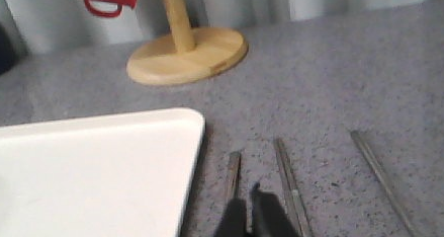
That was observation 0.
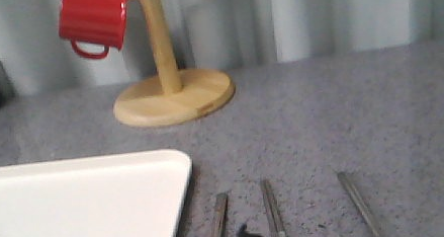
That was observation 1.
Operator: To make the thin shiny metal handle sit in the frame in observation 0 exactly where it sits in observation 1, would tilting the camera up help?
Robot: yes
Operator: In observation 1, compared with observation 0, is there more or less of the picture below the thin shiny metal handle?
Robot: less
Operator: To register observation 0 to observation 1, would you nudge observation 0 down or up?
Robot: down
